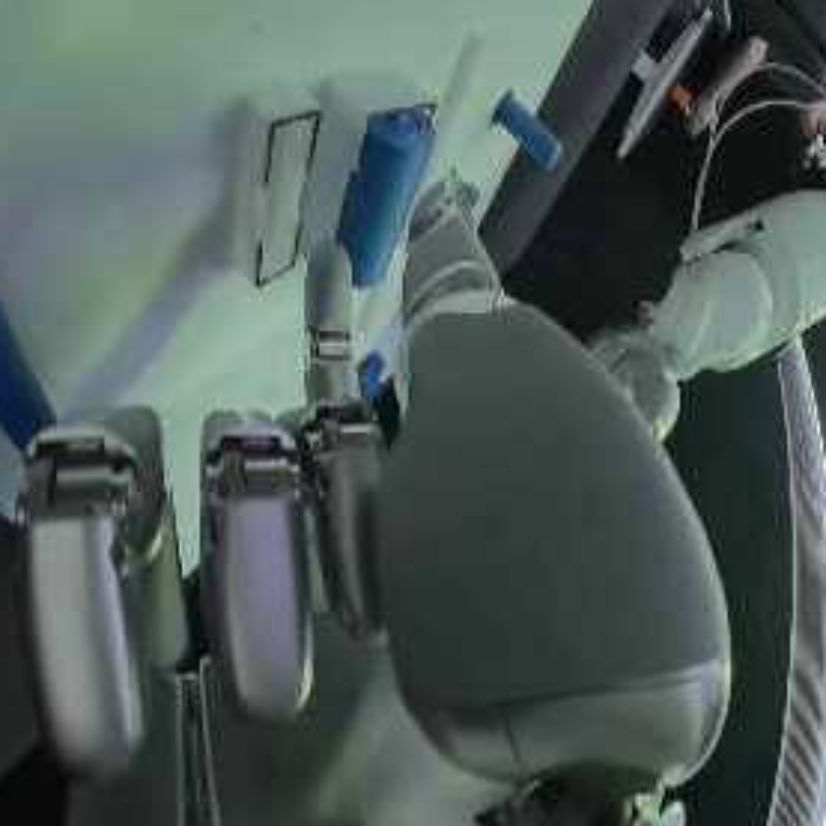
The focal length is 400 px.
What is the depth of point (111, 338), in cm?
10.9
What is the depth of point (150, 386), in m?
0.138
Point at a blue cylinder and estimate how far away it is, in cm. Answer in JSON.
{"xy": [526, 126], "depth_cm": 21.1}
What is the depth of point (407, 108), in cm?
13.0
